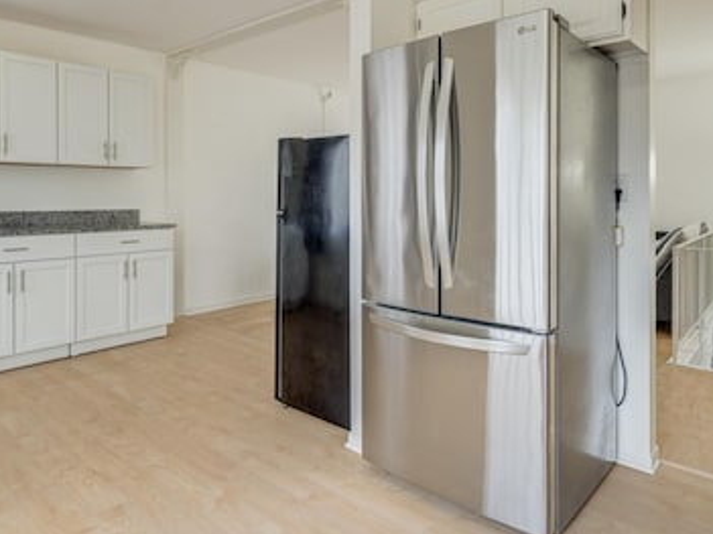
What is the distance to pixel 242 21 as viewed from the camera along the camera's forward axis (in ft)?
12.6

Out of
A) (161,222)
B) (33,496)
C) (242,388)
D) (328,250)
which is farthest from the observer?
(161,222)

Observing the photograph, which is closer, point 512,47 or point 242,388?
point 512,47

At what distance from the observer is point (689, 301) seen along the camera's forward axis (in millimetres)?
5013

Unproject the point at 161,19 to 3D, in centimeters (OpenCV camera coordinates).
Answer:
(-160, -202, 372)

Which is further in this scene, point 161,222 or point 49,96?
point 161,222

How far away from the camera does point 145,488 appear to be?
2.22 metres

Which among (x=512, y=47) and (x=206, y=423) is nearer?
(x=512, y=47)

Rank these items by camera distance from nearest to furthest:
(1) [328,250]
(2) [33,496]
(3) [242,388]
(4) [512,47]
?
(4) [512,47] → (2) [33,496] → (1) [328,250] → (3) [242,388]

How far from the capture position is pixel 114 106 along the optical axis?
401cm

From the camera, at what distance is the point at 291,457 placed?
2.55 meters

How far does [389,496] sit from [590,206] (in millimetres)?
1481

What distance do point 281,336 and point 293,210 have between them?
2.59 ft

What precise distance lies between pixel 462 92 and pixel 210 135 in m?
3.99

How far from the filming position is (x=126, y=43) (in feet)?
14.2

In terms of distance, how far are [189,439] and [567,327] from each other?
1897 millimetres

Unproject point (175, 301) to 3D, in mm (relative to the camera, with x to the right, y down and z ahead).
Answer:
(-1897, 333, 5108)

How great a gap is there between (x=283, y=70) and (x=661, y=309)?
4793mm

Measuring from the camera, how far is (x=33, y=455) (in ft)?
7.93

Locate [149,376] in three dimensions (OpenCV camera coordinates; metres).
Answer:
(-1.46, 0.74, 3.48)

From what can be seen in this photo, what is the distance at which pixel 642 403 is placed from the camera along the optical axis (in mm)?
2573

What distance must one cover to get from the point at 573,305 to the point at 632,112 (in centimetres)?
106

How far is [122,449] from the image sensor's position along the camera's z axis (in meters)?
2.52
